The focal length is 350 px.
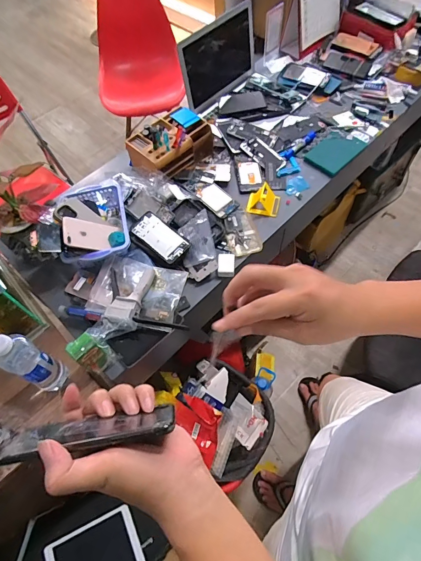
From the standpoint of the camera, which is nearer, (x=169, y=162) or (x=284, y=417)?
(x=169, y=162)

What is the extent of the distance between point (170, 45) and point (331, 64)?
0.98m

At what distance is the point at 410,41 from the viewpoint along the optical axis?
3.986 feet

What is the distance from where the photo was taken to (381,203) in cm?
170.7

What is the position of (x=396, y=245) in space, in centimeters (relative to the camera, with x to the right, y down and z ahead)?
(86.7, -16.3, 161.9)

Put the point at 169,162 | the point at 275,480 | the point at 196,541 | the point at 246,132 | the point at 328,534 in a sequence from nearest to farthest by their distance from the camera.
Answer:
the point at 196,541 → the point at 328,534 → the point at 169,162 → the point at 246,132 → the point at 275,480

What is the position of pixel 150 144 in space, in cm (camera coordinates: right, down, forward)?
(-16.3, -36.8, 93.9)

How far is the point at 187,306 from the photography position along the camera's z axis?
0.79 m

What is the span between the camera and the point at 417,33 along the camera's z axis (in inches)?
48.11

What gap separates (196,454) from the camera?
325 mm

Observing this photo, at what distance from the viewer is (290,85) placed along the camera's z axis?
1160mm

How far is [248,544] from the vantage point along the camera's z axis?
0.998ft

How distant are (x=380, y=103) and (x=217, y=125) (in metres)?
0.53

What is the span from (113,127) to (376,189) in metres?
1.64

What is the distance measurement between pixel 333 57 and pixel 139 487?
1.43 meters

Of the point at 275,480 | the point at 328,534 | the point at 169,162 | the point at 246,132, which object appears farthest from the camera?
the point at 275,480

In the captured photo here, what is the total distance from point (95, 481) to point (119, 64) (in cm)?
206.6

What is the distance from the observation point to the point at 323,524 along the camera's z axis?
1.082ft

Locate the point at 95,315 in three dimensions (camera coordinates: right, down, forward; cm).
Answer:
(-25.0, 7.5, 75.3)

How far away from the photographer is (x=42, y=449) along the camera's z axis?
0.891 feet

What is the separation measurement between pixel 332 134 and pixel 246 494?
1201 millimetres

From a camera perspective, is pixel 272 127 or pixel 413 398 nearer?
pixel 413 398

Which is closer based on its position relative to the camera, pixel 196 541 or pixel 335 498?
pixel 196 541
